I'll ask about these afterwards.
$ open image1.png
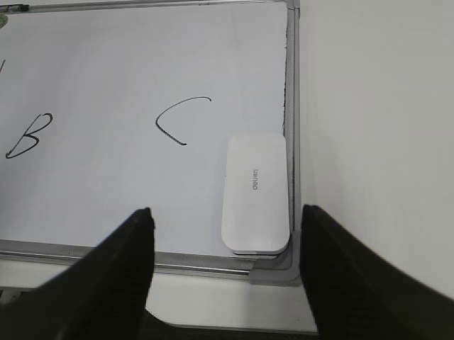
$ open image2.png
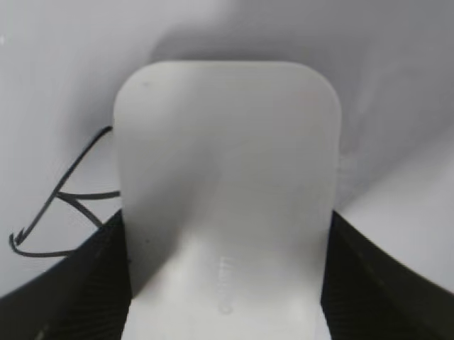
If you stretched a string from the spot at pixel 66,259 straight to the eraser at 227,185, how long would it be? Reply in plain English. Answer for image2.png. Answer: Straight-line distance, the spot at pixel 66,259 to the eraser at 227,185: 4.5 centimetres.
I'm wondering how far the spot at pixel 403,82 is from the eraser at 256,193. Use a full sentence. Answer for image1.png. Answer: The eraser at 256,193 and the spot at pixel 403,82 sit about 26.0 centimetres from each other.
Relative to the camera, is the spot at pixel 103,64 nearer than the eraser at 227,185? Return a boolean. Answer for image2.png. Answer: False
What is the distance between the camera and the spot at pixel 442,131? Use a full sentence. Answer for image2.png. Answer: Looking through the camera, the spot at pixel 442,131 is about 12.8 centimetres away.
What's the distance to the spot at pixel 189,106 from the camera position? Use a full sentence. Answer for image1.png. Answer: The spot at pixel 189,106 has a depth from the camera of 45.0 centimetres.
